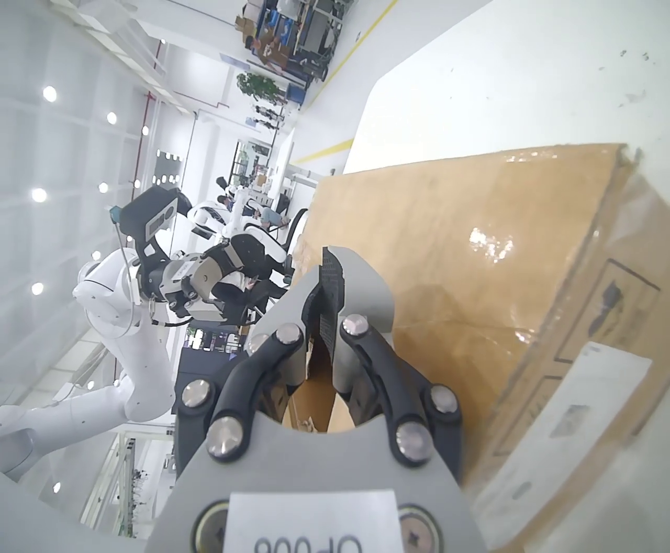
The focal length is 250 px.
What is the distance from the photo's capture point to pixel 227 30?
4331mm

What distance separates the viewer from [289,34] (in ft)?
13.94

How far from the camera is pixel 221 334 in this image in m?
5.20

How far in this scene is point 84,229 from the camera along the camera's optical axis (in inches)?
204.58

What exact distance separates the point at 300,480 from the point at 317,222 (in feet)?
0.84

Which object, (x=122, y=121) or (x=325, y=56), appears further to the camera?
(x=122, y=121)

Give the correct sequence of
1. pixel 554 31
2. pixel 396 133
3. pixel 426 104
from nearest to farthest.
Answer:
pixel 554 31 → pixel 426 104 → pixel 396 133

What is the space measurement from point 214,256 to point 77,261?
7126mm

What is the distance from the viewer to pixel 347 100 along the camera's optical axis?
2.89 meters

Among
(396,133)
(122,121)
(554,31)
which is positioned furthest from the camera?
(122,121)

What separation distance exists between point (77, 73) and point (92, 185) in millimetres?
2186

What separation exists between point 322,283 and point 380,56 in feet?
9.73

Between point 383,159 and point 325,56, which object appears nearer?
point 383,159

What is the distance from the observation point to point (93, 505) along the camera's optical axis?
12.770 feet

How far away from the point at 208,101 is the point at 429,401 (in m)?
8.08

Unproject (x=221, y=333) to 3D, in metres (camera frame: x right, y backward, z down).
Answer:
(-2.215, -5.198, 1.450)

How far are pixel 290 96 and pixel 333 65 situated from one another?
154.2cm

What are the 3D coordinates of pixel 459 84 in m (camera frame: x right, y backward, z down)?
(0.195, -0.348, -0.263)

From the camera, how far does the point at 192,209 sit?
208.3 centimetres

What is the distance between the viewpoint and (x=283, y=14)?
156.93 inches

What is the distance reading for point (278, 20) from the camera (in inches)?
162.69

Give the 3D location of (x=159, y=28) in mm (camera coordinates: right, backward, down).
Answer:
(-2967, -4080, -4202)
